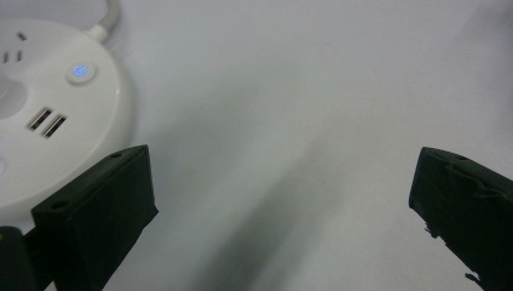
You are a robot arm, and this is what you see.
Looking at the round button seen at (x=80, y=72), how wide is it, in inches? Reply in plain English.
The round button seen at (x=80, y=72) is approximately 0.6 inches in width.

